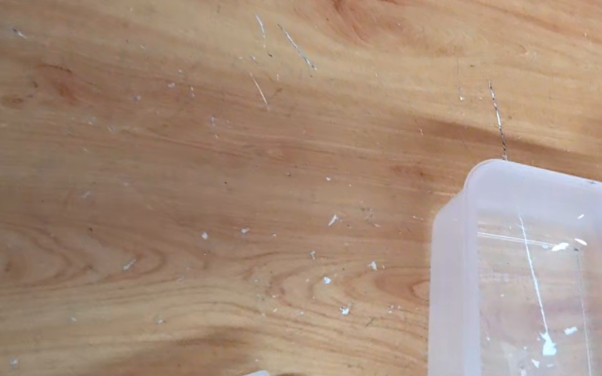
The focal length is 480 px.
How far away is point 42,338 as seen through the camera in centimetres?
23.6

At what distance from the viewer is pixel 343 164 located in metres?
0.286

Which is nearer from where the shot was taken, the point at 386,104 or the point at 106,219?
the point at 106,219

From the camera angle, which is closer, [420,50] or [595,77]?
[420,50]

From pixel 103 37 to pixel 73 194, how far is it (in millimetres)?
82

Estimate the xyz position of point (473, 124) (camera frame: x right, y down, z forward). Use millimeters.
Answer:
(118, -42, 313)

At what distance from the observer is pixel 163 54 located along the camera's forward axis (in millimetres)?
290

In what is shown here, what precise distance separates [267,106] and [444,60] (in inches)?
5.06

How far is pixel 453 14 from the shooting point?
0.343 meters

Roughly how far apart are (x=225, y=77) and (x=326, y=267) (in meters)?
0.115

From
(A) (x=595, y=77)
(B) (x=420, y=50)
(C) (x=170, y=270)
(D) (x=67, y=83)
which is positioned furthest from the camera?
(A) (x=595, y=77)

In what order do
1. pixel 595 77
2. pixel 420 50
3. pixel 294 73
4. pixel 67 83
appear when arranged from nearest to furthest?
pixel 67 83, pixel 294 73, pixel 420 50, pixel 595 77

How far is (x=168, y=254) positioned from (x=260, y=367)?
67mm

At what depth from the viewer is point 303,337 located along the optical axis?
0.820 feet

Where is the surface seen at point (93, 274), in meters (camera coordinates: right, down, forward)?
(-0.087, 0.036, 0.247)

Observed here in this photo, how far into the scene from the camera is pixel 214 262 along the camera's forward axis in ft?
0.841

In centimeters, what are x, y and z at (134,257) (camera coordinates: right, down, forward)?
(-7.2, 3.0, 25.2)

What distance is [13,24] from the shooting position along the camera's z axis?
28.2cm

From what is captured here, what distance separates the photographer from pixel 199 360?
0.790 ft

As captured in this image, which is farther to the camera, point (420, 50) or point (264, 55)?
point (420, 50)

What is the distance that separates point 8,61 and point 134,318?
130 mm

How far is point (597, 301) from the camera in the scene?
0.918ft

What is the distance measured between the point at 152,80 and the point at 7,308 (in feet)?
0.384
